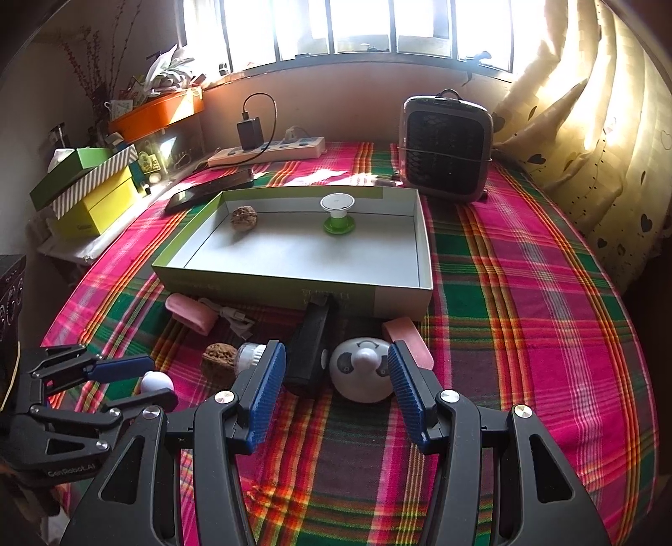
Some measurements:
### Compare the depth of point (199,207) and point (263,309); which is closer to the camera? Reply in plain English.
The closer one is point (263,309).

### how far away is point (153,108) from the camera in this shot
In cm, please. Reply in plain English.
37.6 centimeters from the camera.

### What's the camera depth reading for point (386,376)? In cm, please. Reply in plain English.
I'd say 14.0 centimeters.

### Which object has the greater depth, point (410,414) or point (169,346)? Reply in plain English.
Point (169,346) lies farther out.

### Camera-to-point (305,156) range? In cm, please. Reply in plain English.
Approximately 45.0 centimeters.

